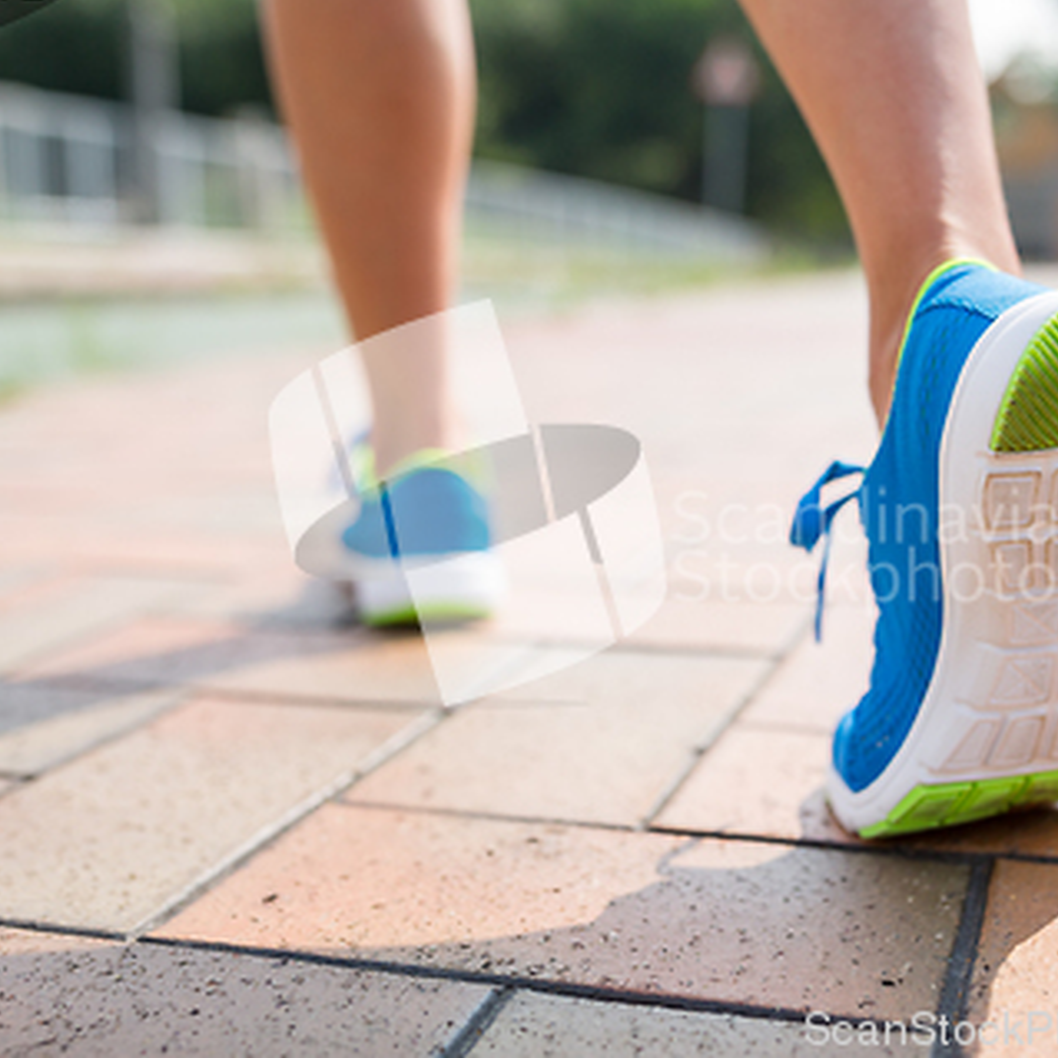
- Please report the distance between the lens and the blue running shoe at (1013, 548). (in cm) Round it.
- 63 cm
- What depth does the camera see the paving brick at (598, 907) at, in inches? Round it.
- 25 in
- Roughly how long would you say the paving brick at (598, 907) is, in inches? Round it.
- 9 in
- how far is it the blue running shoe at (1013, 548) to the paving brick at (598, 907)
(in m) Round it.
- 0.16 m
